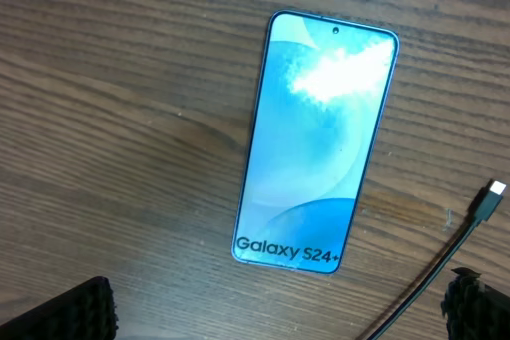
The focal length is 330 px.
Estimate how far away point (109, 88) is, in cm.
19.6
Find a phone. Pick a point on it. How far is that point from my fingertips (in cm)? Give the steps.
Where the fingertips would meet: at (267, 295), depth ≈ 9.5 cm
Phone: at (328, 55), depth ≈ 18.5 cm
Ahead = object depth − fingertip depth = 18.5 − 9.5 = 9.0 cm
Right of the fingertips ≈ 3.4 cm
Down from the fingertips ≈ -10.5 cm
Total distance = √(ahead² + right² + down²) = √(9.0² + 3.4² + (-10.5)²) = 14.2 cm
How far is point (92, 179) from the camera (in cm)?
21.1
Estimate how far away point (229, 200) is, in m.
0.217
